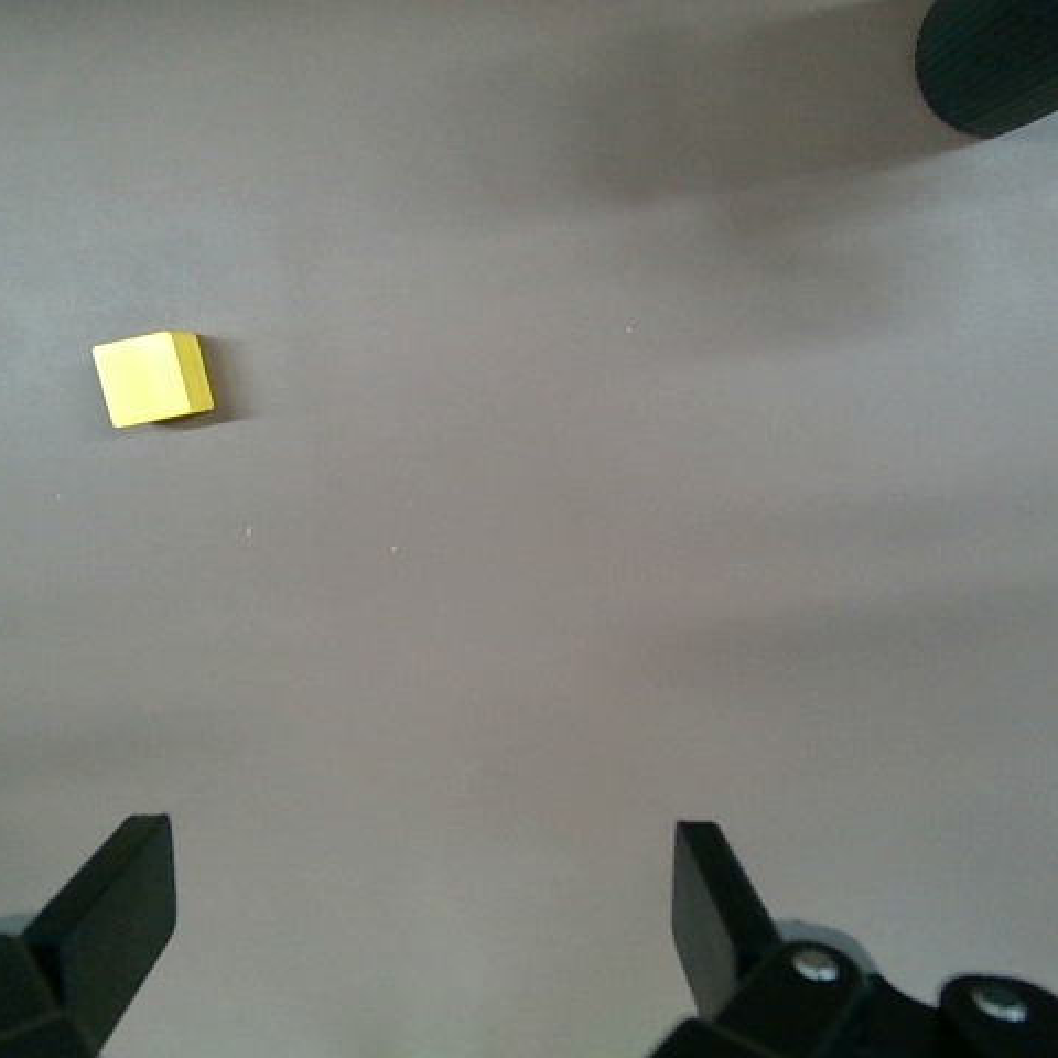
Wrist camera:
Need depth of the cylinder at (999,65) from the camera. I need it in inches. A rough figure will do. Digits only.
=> 17
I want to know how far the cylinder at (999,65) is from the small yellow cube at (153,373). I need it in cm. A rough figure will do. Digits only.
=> 49
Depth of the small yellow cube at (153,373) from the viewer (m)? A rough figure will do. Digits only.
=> 0.51
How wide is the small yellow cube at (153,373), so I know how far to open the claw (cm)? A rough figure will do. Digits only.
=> 6
